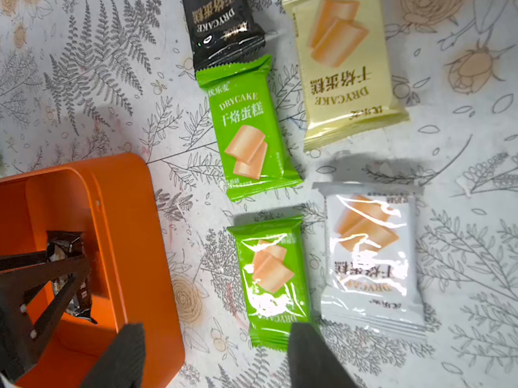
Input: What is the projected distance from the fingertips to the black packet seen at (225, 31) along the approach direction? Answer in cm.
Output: ~14.4cm
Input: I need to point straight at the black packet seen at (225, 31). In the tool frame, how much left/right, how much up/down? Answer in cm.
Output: 0.4cm right and 6.6cm up
